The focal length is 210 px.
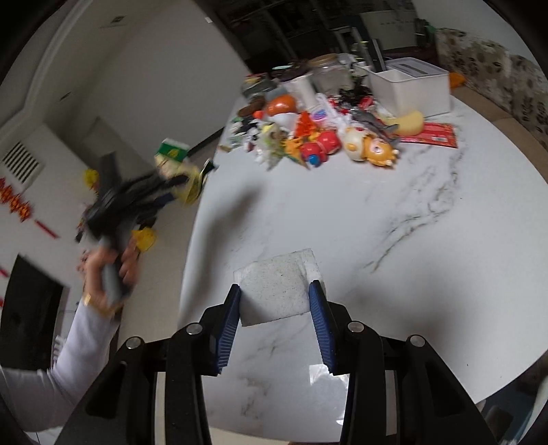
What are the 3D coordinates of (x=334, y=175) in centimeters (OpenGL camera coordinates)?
(10.2, 11.1, -35.3)

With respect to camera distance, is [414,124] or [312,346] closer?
[312,346]

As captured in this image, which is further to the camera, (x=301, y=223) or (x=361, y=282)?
(x=301, y=223)

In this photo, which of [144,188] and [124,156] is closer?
[144,188]

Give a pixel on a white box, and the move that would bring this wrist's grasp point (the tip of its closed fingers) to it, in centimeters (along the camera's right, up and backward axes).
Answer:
(411, 89), offset (25.8, 32.3, -13.8)

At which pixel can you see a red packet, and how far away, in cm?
(435, 134), 27.7 cm

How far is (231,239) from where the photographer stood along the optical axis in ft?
1.304

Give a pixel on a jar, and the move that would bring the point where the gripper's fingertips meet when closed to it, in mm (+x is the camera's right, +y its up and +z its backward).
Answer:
(325, 72), offset (136, 499, -314)

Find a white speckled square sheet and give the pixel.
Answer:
[277, 284]

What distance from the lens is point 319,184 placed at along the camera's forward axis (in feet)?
1.178

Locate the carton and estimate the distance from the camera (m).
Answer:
(173,154), 0.263 m

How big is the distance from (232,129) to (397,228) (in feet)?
2.336

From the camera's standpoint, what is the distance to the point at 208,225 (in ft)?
1.529

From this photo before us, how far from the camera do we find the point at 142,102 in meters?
2.139

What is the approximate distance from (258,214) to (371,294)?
0.251 meters

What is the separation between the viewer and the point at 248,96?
2.509 ft

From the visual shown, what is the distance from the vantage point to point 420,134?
0.294m

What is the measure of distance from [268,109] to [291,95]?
0.091 meters

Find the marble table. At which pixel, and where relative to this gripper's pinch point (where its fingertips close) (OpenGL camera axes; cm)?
(394,240), offset (15.0, 3.3, -11.3)

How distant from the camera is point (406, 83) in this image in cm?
25.9

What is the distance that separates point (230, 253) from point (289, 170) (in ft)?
0.667

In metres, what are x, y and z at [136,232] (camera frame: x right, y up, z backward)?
(-1.639, 0.057, -2.079)

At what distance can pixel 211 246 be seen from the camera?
41.9 centimetres
